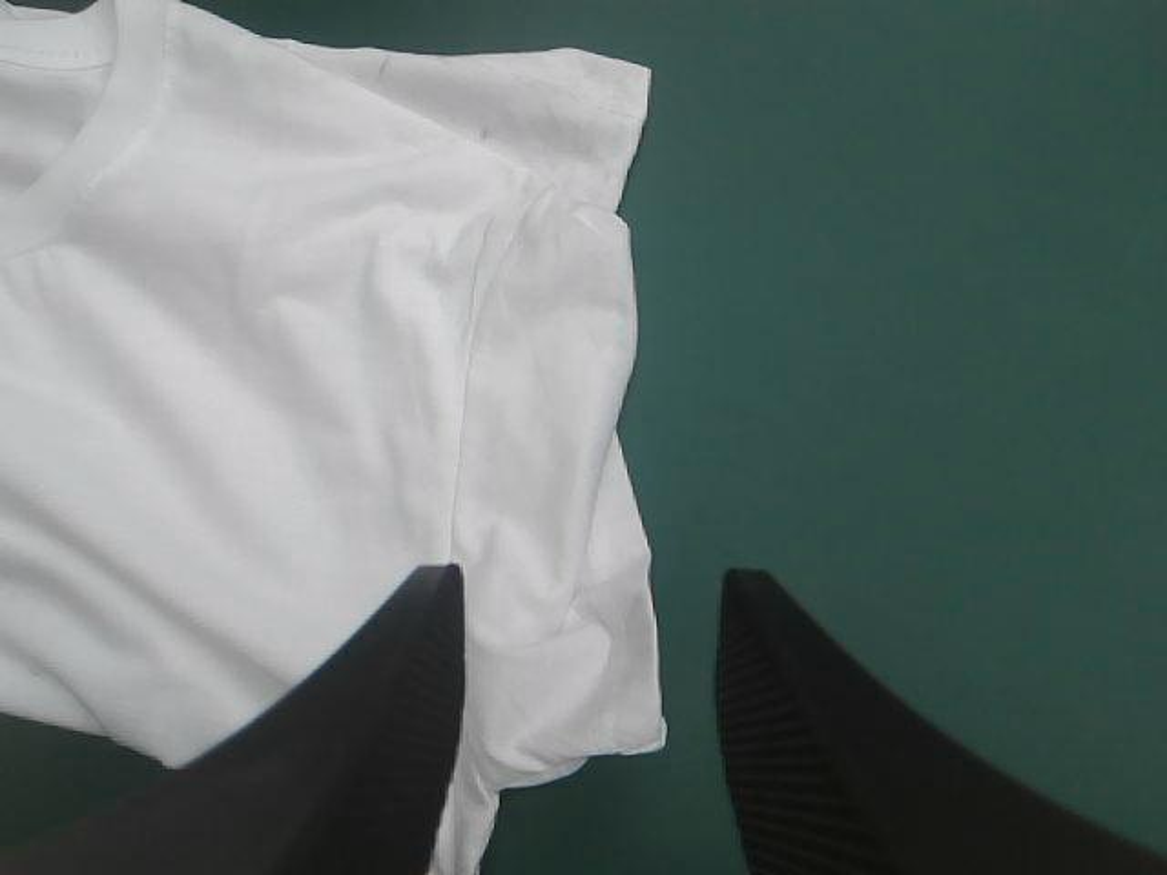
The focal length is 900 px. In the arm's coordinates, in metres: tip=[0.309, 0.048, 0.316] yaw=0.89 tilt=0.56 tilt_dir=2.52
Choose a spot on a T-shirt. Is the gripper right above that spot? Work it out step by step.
T-shirt: at (318, 336)
Spot straight below the gripper: (601, 592)
Error right in the picture ≈ -0.115 m
Error up in the picture ≈ 0.100 m
Picture right, in the arm's axes = (cos(yaw), sin(yaw)) = (cos(0.89), sin(0.89)) = (0.629, 0.777)
Picture up, in the arm's axes = (-sin(yaw), cos(yaw)) = (-0.777, 0.629)
Move = error right × picture right + error up × picture up = -0.115 × (0.629, 0.777) + 0.100 × (-0.777, 0.629) = (-0.150, -0.026) m
Goal = tip + move = (0.309, 0.048) + (-0.150, -0.026) = (0.159, 0.022) m
Distance to move = √((-0.150)² + (-0.026)²) = 0.152 m
Lined up (within 0.02 m)? 0.152 ≥ 0.02, so no
